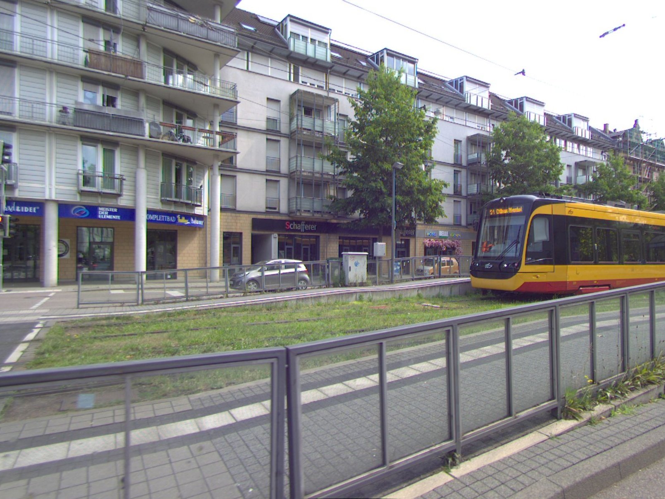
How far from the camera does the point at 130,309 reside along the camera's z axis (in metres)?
9.70

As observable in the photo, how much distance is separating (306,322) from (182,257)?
19931 mm

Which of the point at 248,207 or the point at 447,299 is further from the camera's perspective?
the point at 248,207

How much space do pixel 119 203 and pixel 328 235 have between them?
14.5 m

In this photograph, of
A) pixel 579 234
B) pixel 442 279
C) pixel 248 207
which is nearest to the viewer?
pixel 442 279

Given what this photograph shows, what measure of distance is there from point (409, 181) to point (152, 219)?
1575cm

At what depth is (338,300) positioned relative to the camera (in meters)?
12.1

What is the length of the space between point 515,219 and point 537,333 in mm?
8412

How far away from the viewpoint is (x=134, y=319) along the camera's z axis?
8.60 meters

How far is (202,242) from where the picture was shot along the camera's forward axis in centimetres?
2681

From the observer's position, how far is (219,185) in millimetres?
27693

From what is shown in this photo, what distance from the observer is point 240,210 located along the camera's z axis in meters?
27.9

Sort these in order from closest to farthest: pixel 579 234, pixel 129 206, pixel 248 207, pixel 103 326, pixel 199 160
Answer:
pixel 103 326
pixel 579 234
pixel 129 206
pixel 199 160
pixel 248 207

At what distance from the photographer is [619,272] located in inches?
592

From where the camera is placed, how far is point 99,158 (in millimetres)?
20878

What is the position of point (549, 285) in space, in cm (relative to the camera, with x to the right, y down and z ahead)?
(711, 114, 1305)

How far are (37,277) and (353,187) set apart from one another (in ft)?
58.7

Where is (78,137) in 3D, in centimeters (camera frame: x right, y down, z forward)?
(-1209, -516, 2027)

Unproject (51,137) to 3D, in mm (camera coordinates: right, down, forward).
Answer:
(-12959, -4973, 19702)

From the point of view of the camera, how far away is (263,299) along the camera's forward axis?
11.3m

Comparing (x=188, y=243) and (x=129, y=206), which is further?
(x=188, y=243)

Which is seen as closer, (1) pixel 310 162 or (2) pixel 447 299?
(2) pixel 447 299

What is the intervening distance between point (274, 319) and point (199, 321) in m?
1.53
